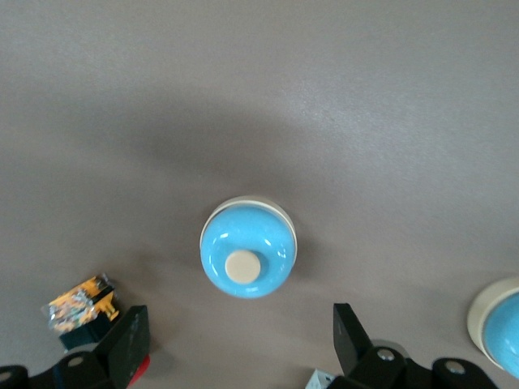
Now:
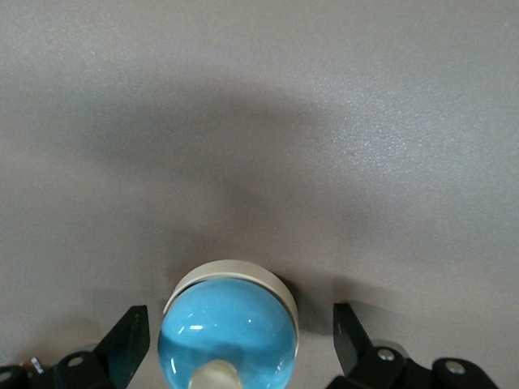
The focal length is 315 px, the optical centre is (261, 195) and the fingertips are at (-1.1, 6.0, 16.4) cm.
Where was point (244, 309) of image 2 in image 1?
[260, 222]
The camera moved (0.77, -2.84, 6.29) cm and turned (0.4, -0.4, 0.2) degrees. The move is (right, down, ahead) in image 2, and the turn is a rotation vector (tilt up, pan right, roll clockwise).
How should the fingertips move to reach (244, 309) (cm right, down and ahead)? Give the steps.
Match in image 1: (260, 222)
Lens distortion: small
Corrected for the turn = (260, 222) rotated by (-0.4, 0.4, -0.2) degrees = (262, 224)
Shift in y = 224 - 309 = -85 px
Pixels from centre = 224 - 195 = 29 px
Depth = (focal length × move down - pixels from centre × move ahead) / shift = (315 × (-2.84) - 29 × 6.29) / (-85) = (-894.6 - 182.41) / (-85) = -1077.01 / (-85) = 12.7 cm
Right of the camera = (x - centre x) × depth / focal length = (244 - 261) × 12.7 / 315 = -0.7 cm
Down from the camera = (y - centre y) × depth / focal length = (309 - 195) × 12.7 / 315 = 4.6 cm
Offset = (right, down, depth) - fingertips = (-0.7, 4.6, 12.7) - (-1.1, 6.0, 16.4) = (0.4, -1.4, -3.7) cm
Is that point where the fingertips would close? maybe
